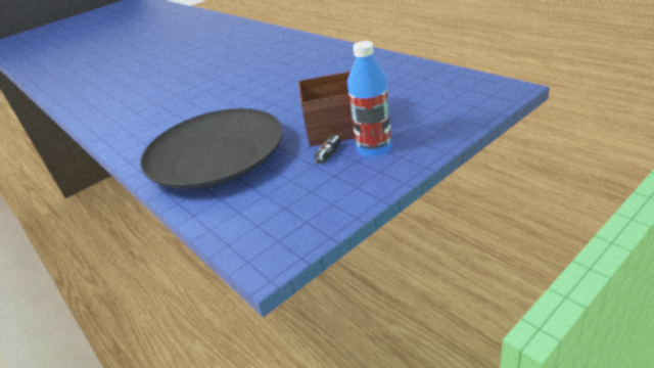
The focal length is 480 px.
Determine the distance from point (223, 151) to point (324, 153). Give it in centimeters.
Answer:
~21.4 cm
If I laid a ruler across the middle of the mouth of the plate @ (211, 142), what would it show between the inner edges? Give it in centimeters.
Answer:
~25.6 cm
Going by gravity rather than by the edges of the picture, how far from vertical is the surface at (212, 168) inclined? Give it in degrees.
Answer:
~90°
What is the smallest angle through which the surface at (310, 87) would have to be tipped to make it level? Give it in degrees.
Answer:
~90°
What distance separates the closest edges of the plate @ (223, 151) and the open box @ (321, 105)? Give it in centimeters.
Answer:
~4.3 cm
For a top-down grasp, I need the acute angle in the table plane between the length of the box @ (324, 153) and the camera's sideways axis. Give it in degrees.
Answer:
~61°
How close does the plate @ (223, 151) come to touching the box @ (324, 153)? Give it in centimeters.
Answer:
~6.8 cm
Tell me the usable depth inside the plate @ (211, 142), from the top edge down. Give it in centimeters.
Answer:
~3.4 cm
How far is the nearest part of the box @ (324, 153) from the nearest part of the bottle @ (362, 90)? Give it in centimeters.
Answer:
~3.1 cm
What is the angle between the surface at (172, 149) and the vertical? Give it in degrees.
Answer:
~66°
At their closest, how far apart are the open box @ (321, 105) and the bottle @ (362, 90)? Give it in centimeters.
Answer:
~0.8 cm
